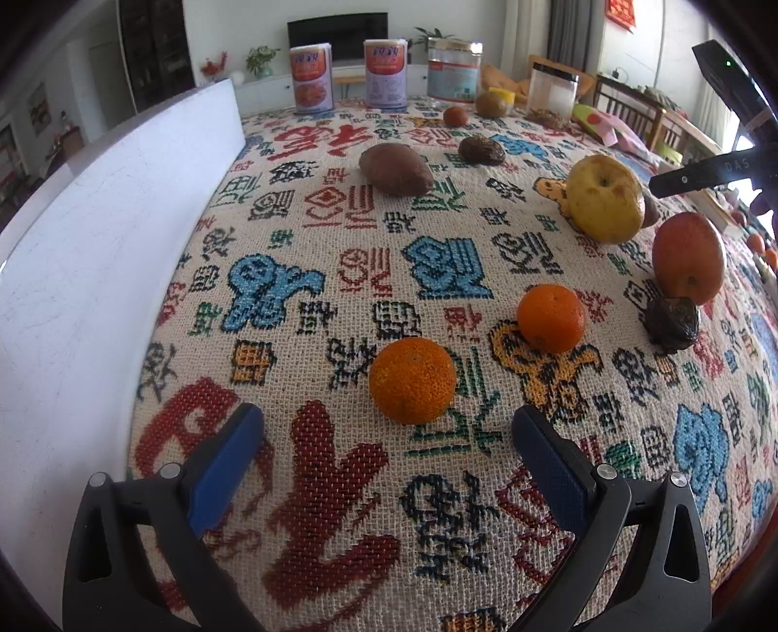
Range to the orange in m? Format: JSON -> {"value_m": 0.097}
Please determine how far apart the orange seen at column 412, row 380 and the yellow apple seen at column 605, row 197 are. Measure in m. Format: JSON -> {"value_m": 0.180}
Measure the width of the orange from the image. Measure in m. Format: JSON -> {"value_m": 0.031}
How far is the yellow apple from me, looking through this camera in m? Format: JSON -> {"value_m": 0.148}
